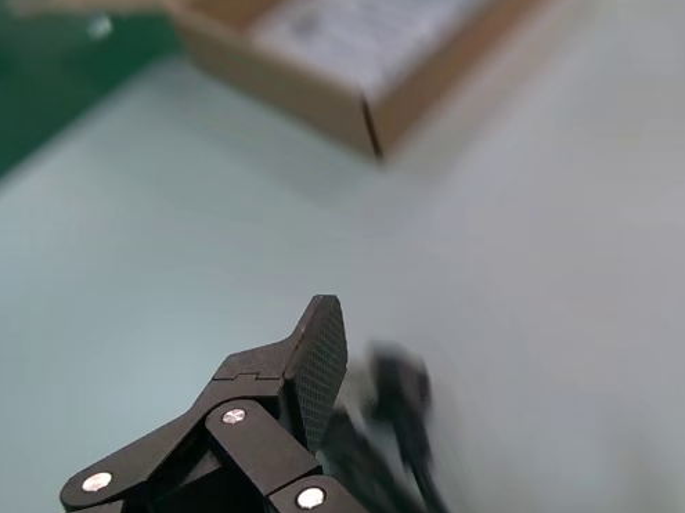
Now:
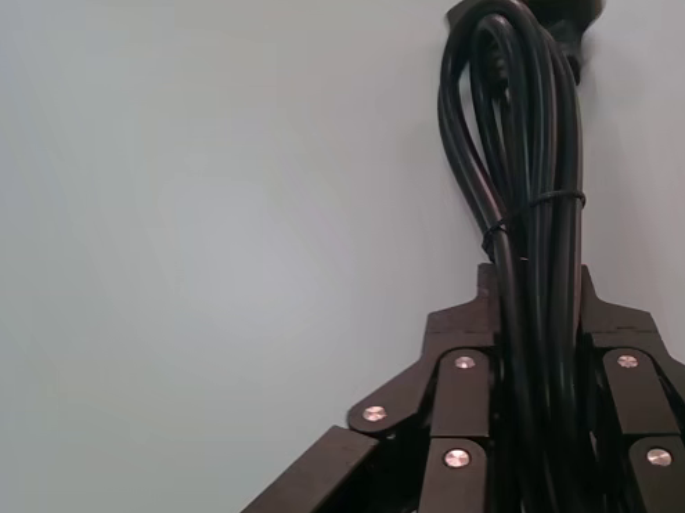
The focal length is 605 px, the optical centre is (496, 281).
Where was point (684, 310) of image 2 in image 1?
[650, 479]
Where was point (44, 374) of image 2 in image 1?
out of view
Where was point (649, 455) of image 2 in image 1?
on the gripper
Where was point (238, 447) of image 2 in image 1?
out of view
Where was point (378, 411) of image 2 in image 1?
on the gripper
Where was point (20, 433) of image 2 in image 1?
out of view
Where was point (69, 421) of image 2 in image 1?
out of view
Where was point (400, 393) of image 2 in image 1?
on the gripper
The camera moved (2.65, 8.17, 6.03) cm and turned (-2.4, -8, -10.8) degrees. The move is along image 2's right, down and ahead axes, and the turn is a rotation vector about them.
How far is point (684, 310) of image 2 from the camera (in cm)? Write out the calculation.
Match in image 1: (650, 479)
Lens distortion: small
Corrected for the turn = (650, 479) rotated by (2.4, 8, 10.8) degrees = (701, 493)
Shift in y = 493 − 310 = 183 px
Pixels from centre = 493 − 281 = 212 px
Depth = (focal length × move down − pixels from centre × move ahead) ÷ shift = (605 × 8.17 − 212 × 6.03) ÷ 183 = (4942.85 − 1278.36) ÷ 183 = 3664.49 ÷ 183 = 20.0 cm
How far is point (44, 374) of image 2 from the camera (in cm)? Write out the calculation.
Match in image 1: out of view, so can't triangulate
Estimated depth ≈ 19.3 cm
